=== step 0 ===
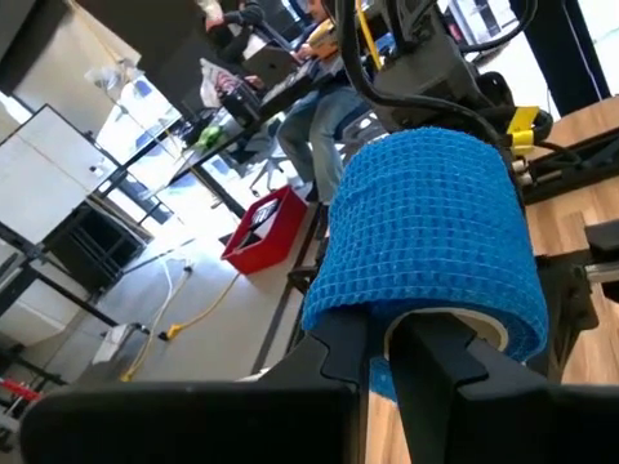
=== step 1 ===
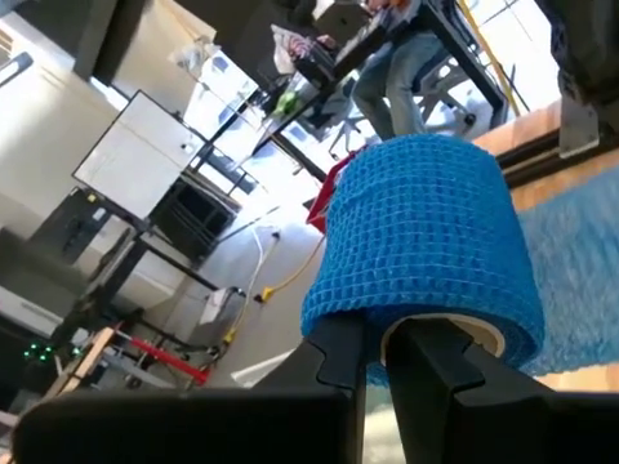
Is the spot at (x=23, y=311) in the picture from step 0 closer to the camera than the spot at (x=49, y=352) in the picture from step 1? no
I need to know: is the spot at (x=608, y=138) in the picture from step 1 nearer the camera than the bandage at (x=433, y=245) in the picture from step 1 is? no
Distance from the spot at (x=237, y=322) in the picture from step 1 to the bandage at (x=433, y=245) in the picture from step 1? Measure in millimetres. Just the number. 3254
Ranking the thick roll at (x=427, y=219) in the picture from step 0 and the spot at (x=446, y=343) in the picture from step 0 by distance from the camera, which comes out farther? thick roll at (x=427, y=219) in the picture from step 0
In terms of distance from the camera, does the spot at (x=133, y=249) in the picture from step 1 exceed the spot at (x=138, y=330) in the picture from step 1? no
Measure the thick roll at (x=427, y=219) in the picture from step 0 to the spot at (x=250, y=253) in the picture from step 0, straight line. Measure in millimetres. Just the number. 2618
